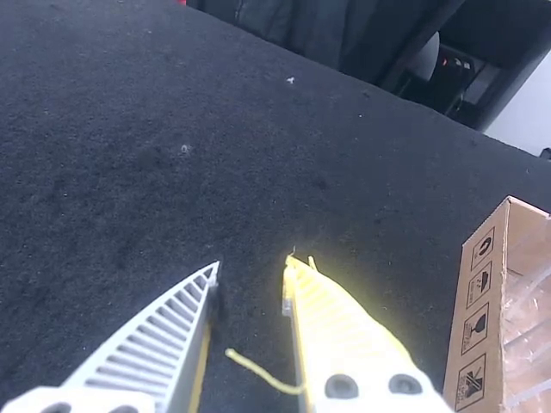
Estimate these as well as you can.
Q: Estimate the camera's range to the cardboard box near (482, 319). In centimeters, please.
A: 21.2
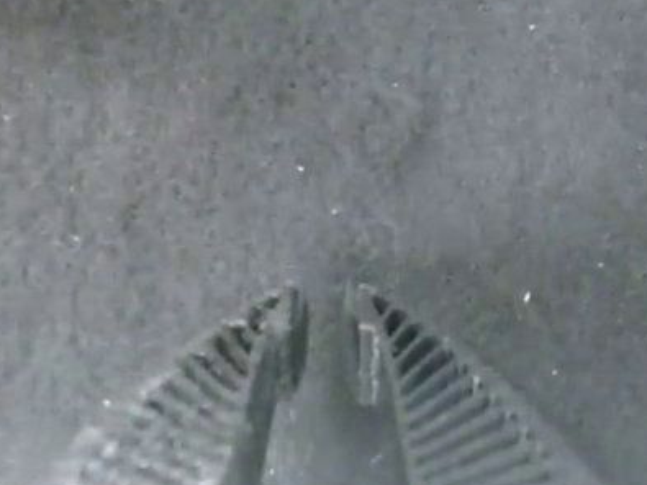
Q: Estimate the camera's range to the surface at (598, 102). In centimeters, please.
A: 14.7
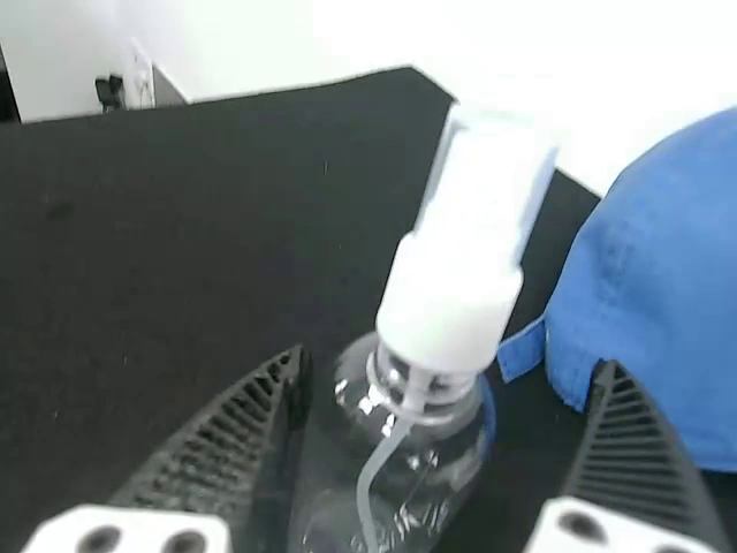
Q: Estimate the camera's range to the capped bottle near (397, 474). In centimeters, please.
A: 11.3
